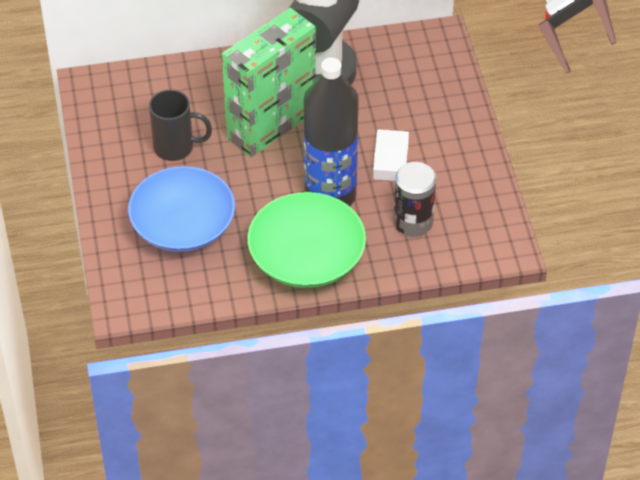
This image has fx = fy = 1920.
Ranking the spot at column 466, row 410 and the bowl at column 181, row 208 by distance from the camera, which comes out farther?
bowl at column 181, row 208

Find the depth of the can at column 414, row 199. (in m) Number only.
3.10

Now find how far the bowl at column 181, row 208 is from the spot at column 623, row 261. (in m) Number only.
1.30

